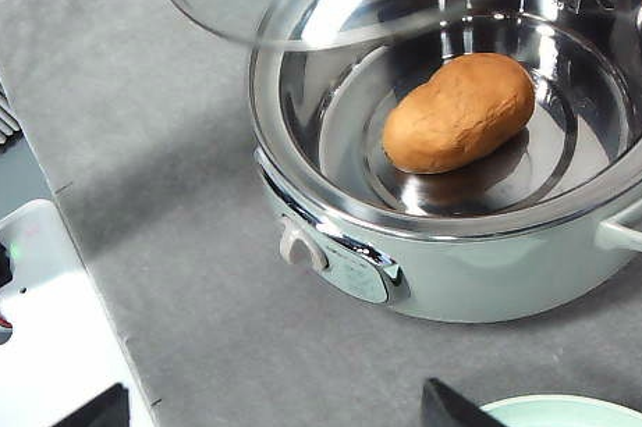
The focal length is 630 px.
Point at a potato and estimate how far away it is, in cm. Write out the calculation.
Location: (454, 120)
Opposite edges: (430, 79), (487, 153)
Size in the image = √((487 - 430)² + (153 - 79)²) = 93 px
Actual size ≈ 5.6 cm
Depth = focal length × actual size / size in the image = 630 × 5.6 / 93 = 37.9 cm
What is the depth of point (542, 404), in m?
0.352
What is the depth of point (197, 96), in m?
0.558
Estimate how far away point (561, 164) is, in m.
0.391
